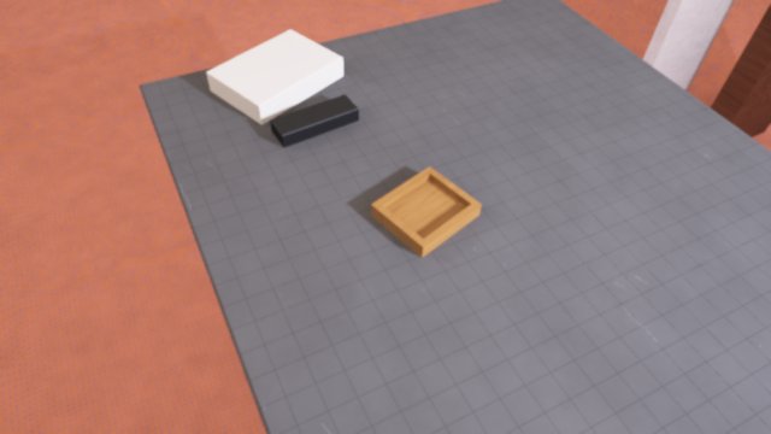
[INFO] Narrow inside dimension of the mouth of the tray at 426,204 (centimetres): 5.3
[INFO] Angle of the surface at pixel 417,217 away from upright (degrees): 90
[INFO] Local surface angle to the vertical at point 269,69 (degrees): 90
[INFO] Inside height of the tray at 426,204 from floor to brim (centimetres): 0.8
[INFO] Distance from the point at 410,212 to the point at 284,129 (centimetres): 16.1
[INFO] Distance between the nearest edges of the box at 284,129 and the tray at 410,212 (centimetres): 11.0
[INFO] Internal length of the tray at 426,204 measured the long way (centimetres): 6.3
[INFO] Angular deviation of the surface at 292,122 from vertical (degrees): 90
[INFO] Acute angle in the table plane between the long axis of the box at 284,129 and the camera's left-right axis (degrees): 32
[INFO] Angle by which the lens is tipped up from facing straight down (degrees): 42
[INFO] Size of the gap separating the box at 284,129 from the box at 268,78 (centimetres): 1.5
